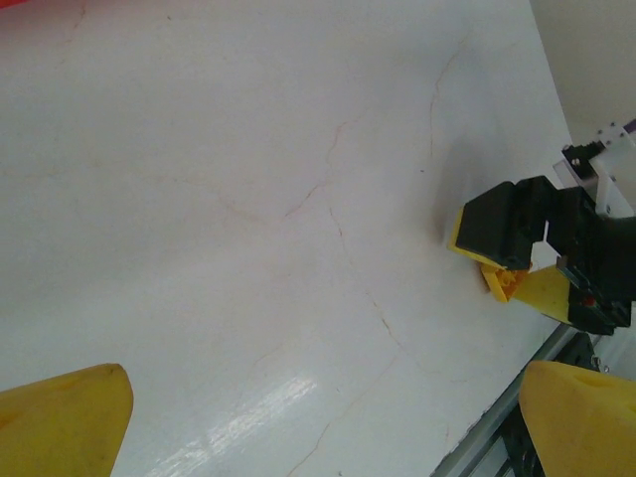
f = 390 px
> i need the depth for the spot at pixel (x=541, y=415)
8.6 centimetres
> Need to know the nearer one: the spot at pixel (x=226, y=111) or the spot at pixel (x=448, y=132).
The spot at pixel (x=226, y=111)
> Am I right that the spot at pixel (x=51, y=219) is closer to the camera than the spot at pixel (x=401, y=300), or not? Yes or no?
Yes
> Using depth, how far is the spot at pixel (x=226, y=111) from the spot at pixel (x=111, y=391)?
18.3 centimetres
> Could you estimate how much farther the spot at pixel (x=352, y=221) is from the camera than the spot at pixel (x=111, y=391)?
19.1 centimetres
